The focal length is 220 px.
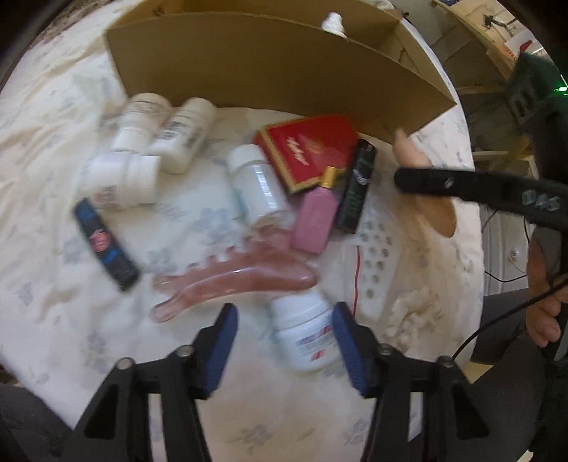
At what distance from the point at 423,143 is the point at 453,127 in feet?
0.476

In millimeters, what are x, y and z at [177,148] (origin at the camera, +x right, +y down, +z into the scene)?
(-69, -64, 118)

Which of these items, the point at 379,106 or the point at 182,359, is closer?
the point at 182,359

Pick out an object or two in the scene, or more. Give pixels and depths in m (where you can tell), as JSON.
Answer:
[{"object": "bed", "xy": [53, 249]}, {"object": "dark blue-labelled stick", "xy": [104, 245], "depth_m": 0.109}, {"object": "black tube", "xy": [357, 188], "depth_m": 0.147}, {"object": "pink bottle", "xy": [315, 217], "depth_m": 0.146}, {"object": "red packet", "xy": [309, 149], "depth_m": 0.147}, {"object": "white pill bottle", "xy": [307, 332], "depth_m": 0.117}]

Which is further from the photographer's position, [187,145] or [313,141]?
[313,141]

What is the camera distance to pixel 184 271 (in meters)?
0.129

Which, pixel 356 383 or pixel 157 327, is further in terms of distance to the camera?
pixel 157 327

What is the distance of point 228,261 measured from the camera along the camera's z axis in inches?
5.10

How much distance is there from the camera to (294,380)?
0.437ft

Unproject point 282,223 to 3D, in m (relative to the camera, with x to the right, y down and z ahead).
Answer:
(-0.001, -0.017, 0.152)

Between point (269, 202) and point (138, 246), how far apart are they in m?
0.092

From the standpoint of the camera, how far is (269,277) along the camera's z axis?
0.123m

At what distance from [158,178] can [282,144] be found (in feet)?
0.302

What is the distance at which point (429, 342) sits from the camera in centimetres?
16.5

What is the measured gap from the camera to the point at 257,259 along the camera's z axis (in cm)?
12.9

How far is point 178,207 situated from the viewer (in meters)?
0.134

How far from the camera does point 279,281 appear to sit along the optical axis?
4.83 inches

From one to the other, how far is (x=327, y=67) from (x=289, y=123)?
2.10 inches
